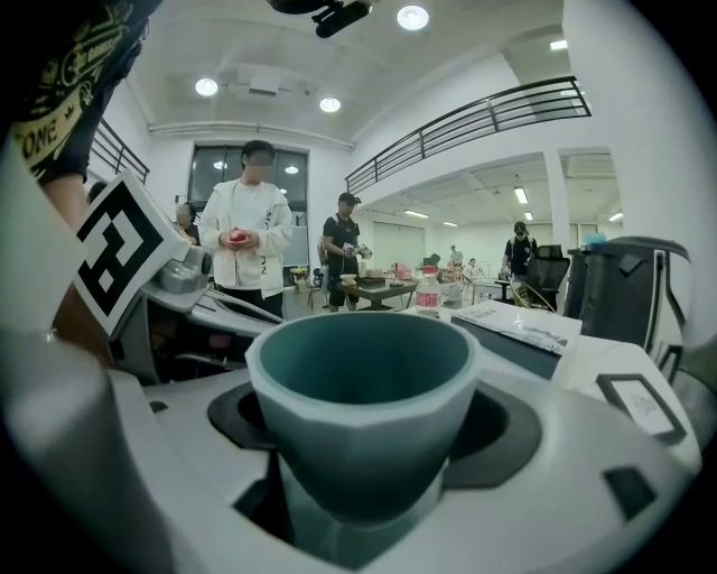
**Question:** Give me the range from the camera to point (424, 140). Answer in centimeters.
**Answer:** 280.6 centimeters.

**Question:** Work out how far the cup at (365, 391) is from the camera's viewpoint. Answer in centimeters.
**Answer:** 8.6 centimeters.

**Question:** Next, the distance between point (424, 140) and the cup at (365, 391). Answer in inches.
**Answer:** 169.1 inches.

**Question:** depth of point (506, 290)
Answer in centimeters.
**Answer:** 154.7 centimeters.

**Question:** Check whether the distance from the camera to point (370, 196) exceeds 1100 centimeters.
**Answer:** No.

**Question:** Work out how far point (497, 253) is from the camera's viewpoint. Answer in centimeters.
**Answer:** 447.7 centimeters.

